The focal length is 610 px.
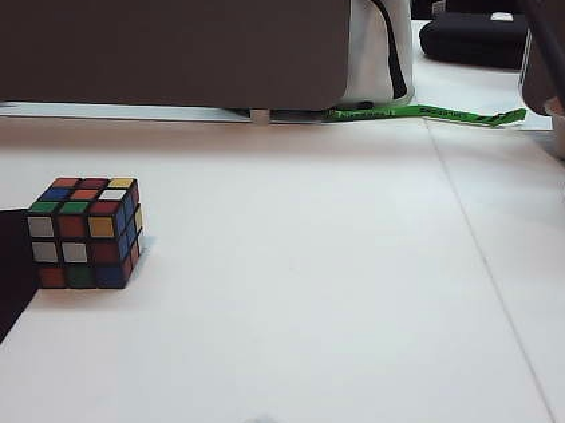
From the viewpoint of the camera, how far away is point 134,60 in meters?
0.69

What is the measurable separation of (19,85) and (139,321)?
1.458 feet

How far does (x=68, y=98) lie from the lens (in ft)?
2.36

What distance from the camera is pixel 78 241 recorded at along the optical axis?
0.41 metres

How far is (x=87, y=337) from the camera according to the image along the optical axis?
37.8 centimetres

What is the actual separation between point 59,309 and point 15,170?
24.6 cm

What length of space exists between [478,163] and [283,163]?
201 mm

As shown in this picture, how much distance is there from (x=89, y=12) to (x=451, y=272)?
0.48 meters

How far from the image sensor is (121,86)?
708 mm

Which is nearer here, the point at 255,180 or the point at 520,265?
the point at 520,265

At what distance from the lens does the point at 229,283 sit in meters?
0.43

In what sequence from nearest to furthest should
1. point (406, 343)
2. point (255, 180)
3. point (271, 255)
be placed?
point (406, 343), point (271, 255), point (255, 180)

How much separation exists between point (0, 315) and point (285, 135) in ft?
1.22

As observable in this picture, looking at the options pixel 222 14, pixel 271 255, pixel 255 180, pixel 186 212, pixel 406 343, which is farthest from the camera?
pixel 222 14

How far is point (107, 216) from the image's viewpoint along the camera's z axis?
1.307ft

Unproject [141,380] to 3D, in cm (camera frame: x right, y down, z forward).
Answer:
(-7.7, 9.3, 34.5)

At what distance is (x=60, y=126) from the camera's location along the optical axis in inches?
27.94

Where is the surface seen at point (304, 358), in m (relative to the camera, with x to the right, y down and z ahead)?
(0.013, 0.086, 0.360)

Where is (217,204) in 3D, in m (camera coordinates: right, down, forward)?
(-0.057, -0.007, 0.536)

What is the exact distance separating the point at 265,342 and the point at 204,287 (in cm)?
7.2

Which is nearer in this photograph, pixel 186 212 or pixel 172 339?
pixel 172 339

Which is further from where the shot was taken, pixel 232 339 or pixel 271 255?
pixel 271 255

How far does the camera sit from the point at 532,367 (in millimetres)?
350
